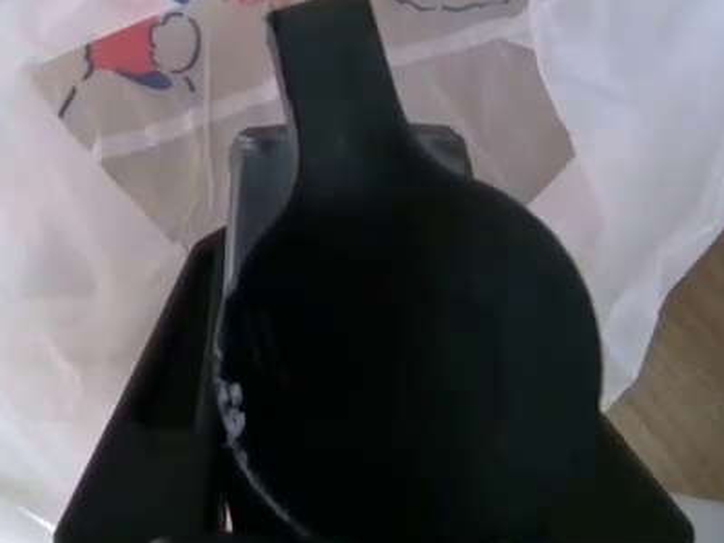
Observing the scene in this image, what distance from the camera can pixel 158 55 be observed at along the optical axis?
0.786ft

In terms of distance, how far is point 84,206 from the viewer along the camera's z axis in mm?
190

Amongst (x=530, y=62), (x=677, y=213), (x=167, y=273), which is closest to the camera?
(x=677, y=213)

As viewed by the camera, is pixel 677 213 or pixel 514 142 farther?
pixel 514 142

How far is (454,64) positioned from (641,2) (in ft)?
0.25

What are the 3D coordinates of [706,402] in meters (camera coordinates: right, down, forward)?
(0.123, 0.047, 0.232)

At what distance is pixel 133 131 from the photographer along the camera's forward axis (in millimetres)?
228

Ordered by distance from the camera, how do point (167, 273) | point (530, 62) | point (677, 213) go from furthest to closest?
point (530, 62)
point (167, 273)
point (677, 213)

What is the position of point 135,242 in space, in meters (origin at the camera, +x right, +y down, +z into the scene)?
(-0.082, -0.011, 0.205)

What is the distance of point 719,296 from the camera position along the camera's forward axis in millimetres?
246

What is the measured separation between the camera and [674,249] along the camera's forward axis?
17.3 cm

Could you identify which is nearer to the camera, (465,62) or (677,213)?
(677,213)

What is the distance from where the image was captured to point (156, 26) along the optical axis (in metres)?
0.24

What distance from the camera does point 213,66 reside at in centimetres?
24.3

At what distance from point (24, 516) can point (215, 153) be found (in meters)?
0.15

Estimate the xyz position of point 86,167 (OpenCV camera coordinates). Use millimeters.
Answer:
(-93, -35, 189)

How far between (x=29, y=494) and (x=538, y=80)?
22.9 centimetres

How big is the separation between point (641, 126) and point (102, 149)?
18.6cm

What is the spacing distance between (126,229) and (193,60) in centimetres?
8.5

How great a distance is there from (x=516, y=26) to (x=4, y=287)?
0.22 m

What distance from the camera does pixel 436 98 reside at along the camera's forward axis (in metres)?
0.25

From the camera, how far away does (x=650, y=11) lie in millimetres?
196
